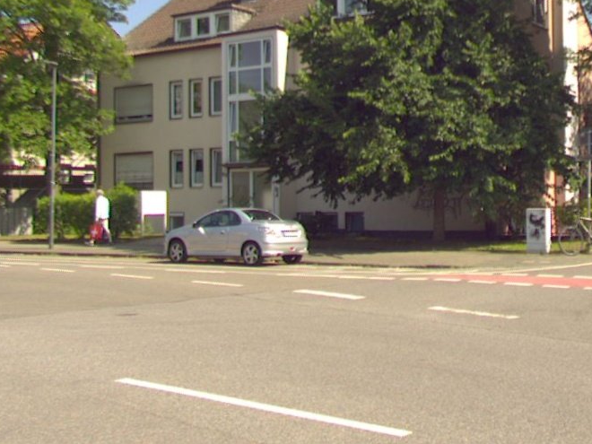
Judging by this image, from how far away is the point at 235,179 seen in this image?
116 feet

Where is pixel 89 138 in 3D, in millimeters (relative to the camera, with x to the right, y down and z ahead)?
(-8894, -3604, 40705)

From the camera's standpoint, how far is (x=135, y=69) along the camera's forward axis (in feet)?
129

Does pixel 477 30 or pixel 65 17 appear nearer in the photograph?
pixel 477 30

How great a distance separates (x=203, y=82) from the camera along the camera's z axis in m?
36.9

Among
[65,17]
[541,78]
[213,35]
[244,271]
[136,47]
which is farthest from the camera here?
[136,47]

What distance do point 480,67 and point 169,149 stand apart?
1818cm

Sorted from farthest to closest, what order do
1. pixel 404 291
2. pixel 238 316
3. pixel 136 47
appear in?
pixel 136 47 > pixel 404 291 > pixel 238 316

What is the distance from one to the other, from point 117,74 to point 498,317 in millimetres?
28488

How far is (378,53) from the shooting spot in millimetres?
25774

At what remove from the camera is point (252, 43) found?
112 feet

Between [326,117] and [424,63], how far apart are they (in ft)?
10.9

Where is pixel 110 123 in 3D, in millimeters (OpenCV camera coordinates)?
(-7409, -3942, 37809)

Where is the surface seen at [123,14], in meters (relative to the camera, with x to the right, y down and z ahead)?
(-6.84, -8.11, 36.86)

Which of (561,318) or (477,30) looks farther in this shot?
(477,30)

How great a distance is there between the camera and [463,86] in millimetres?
23156

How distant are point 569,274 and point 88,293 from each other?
894cm

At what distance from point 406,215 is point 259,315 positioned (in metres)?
19.9

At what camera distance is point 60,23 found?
1328 inches

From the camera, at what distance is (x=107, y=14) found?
1561 inches

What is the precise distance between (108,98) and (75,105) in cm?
350

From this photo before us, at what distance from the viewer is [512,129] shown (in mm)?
23106
